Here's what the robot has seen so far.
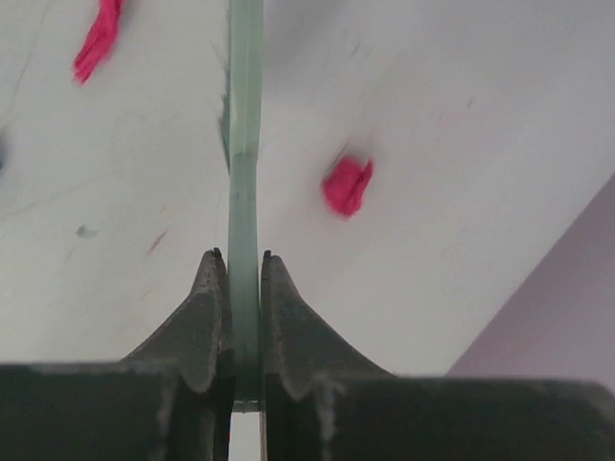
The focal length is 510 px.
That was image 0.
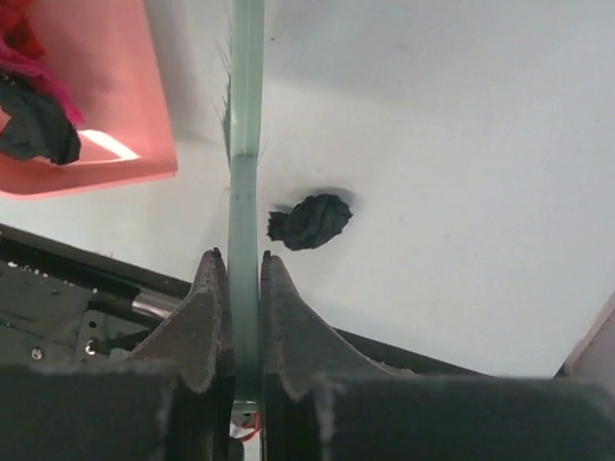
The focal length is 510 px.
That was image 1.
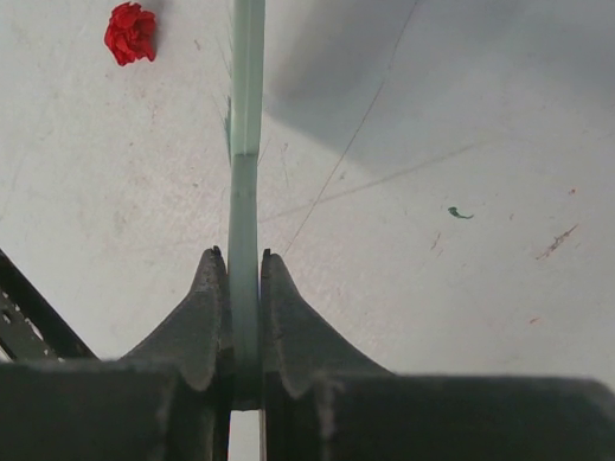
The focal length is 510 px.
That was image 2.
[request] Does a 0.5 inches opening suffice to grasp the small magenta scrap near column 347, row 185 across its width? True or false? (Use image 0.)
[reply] false
